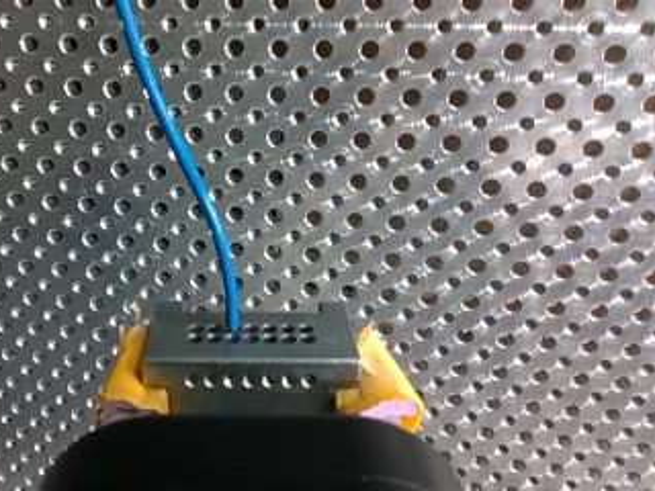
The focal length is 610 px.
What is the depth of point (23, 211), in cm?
33.5
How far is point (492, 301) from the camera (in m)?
0.31
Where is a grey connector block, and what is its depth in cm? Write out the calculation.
Location: (273, 369)
Opposite edges: (144, 359), (357, 359)
Span in the image = 357 − 144 = 213 px
Real span ≈ 4.3 cm
Distance = focal length × real span / span in the image = 610 × 4.3 / 213 = 12.3 cm
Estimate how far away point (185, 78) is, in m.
0.29
